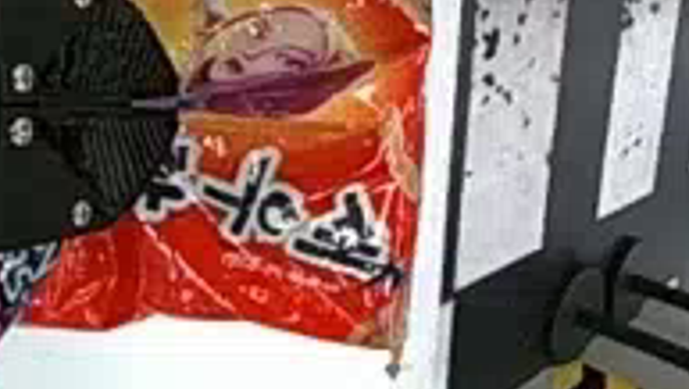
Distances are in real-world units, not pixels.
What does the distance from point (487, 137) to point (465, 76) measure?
19.9 cm

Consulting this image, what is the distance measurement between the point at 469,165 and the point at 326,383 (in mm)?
1391

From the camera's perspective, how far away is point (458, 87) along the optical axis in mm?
1767

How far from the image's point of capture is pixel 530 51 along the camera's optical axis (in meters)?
1.940

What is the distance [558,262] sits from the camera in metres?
2.351

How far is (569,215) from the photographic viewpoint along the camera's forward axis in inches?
91.40

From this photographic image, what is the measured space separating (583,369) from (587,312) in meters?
0.201

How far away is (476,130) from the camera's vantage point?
6.126ft

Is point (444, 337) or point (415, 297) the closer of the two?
point (415, 297)

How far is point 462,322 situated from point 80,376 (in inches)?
67.96

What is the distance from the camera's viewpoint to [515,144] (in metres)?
2.004

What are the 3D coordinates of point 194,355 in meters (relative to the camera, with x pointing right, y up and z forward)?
(-0.083, -0.089, 0.461)

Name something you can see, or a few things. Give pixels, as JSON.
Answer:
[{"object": "snack bag", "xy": [333, 158]}]

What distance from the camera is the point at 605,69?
223.4 centimetres

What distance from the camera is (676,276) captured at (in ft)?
10.264

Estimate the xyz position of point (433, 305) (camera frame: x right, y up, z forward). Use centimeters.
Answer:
(7.0, -8.4, 60.6)
